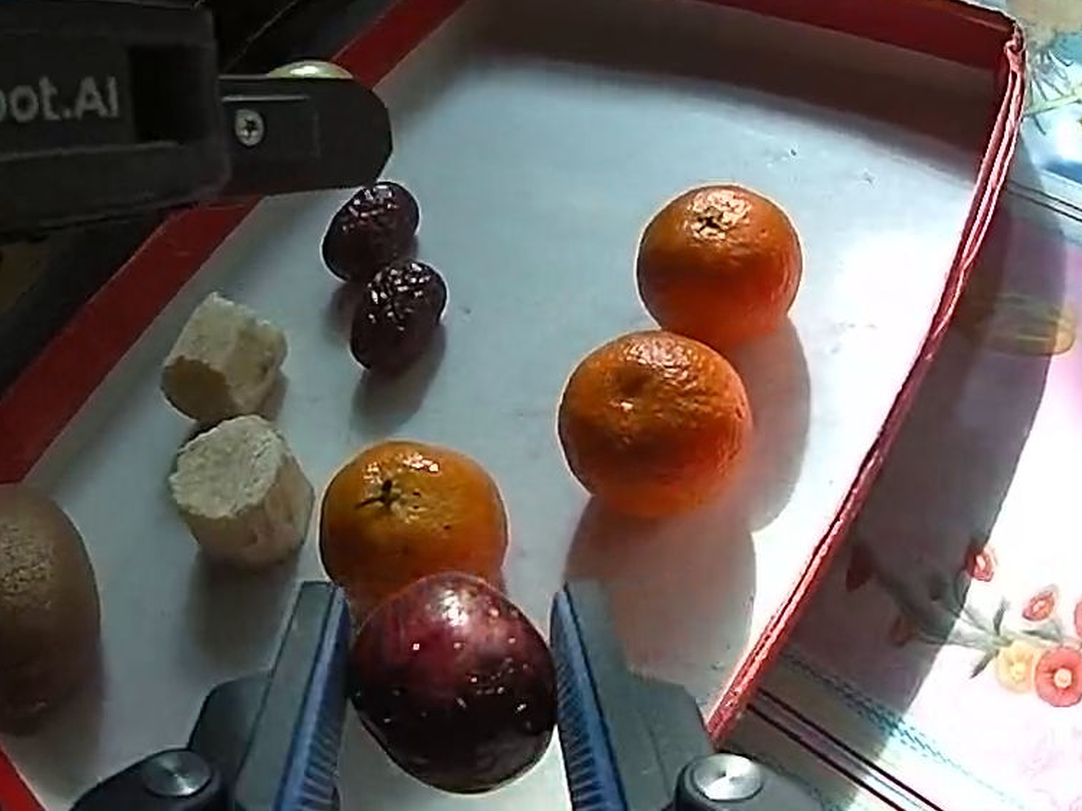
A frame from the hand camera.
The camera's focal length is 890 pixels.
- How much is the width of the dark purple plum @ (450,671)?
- About 24 millimetres.
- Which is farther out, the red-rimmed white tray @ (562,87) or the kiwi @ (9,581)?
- The red-rimmed white tray.
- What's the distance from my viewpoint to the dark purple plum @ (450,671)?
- About 103 millimetres.
